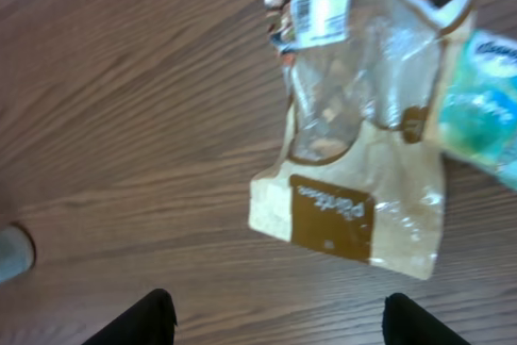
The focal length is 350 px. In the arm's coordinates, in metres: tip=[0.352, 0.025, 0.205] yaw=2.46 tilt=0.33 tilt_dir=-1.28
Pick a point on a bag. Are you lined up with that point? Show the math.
Bag: pixel (360, 184)
Spot straight below the gripper: (350, 180)
Gap right in the picture ≈ 0.007 m
Gap up in the picture ≈ -0.001 m
Picture right, in the arm's axes = (cos(yaw), sin(yaw)) = (cos(2.46), sin(2.46)) = (-0.777, 0.630)
Picture up, in the arm's axes = (-sin(yaw), cos(yaw)) = (-0.630, -0.777)
Move = gap right × picture right + gap up × picture up = 0.007 × (-0.777, 0.630) + (-0.001) × (-0.630, -0.777) = (-0.005, 0.005) m
Goal = tip + move = (0.352, 0.025) + (-0.005, 0.005) = (0.347, 0.030) m
Length of the move = √((-0.005)² + 0.005²) = 0.007 m
Lined up (within 0.02 m)? 0.007 < 0.02, so yes
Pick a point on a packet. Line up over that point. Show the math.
Packet: pixel (509, 104)
Spot straight below the gripper: (350, 180)
Gap right in the picture ≈ 0.092 m
Gap up in the picture ≈ 0.054 m
Picture right, in the arm's axes = (cos(yaw), sin(yaw)) = (cos(2.46), sin(2.46)) = (-0.777, 0.630)
Picture up, in the arm's axes = (-sin(yaw), cos(yaw)) = (-0.630, -0.777)
Move = gap right × picture right + gap up × picture up = 0.092 × (-0.777, 0.630) + 0.054 × (-0.630, -0.777) = (-0.106, 0.016) m
Goal = tip + move = (0.352, 0.025) + (-0.106, 0.016) = (0.246, 0.041) m
Length of the move = √((-0.106)² + 0.016²) = 0.107 m
Lined up before the move (within 0.02 m)? 0.107 ≥ 0.02, so no
